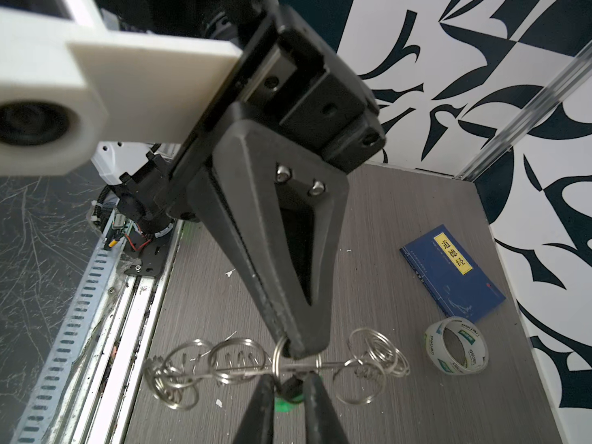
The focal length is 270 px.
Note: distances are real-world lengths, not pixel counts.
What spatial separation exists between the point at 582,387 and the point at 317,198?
678 millimetres

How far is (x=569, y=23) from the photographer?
51.6 cm

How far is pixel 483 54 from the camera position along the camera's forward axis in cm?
56.1

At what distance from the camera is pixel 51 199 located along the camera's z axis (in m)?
0.488

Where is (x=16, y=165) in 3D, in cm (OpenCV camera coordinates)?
(-7.8, -1.5, 7.5)

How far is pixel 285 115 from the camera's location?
113 mm

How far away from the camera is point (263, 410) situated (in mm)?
72

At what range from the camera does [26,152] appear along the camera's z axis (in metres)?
0.075

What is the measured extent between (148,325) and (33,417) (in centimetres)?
16.0

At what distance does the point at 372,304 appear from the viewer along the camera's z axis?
52.0 cm

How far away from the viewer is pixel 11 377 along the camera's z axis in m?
0.355

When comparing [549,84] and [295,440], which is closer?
[295,440]

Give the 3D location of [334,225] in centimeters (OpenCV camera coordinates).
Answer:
(1.7, 0.2, 12.5)

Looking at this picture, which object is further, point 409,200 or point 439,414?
point 409,200

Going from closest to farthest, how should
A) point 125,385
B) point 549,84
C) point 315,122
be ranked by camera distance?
point 315,122 < point 125,385 < point 549,84

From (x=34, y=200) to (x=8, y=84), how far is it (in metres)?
0.590

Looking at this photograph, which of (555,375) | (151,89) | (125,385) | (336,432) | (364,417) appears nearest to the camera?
(336,432)

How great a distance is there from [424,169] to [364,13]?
0.451 meters

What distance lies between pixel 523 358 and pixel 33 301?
0.866 meters

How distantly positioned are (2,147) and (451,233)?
73.4 centimetres

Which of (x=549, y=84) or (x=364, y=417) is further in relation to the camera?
(x=549, y=84)

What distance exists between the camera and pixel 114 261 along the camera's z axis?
0.457 m

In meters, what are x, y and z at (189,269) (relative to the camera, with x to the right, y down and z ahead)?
(-0.192, 0.080, 0.481)
